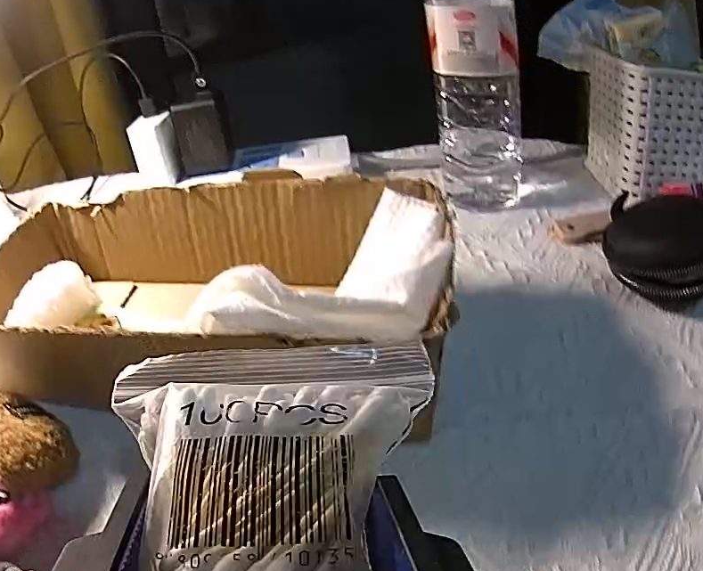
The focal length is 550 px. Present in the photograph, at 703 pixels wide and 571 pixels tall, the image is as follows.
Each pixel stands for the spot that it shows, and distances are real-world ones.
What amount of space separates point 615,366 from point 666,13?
0.903 ft

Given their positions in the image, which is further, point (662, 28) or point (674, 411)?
point (662, 28)

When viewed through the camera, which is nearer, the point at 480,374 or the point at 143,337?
the point at 143,337

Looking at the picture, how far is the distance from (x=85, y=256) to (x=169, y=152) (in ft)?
0.410

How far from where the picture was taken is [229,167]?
0.442 m

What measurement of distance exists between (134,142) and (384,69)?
1.909 feet

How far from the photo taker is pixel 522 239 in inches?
14.41

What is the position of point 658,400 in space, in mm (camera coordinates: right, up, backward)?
(155, -51, -238)

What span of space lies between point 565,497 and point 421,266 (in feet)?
0.367

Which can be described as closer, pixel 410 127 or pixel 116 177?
pixel 116 177

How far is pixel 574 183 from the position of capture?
0.434 m

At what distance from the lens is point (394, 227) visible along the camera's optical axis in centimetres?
26.5

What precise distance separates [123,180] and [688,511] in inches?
20.77

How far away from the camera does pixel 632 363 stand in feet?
0.855

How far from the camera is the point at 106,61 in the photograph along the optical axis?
0.600 m

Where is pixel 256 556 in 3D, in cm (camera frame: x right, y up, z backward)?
(-1.7, -5.0, -9.2)

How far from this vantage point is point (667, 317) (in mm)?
286

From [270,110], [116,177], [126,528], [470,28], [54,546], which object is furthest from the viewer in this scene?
[270,110]

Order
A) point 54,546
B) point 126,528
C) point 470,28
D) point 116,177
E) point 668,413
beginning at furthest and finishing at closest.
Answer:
point 116,177 > point 470,28 > point 668,413 > point 54,546 > point 126,528

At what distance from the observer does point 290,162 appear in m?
0.448

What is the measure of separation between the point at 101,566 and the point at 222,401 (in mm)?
48

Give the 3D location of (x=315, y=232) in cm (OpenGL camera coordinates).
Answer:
(-2.0, 3.1, -31.4)

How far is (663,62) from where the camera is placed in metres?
0.340
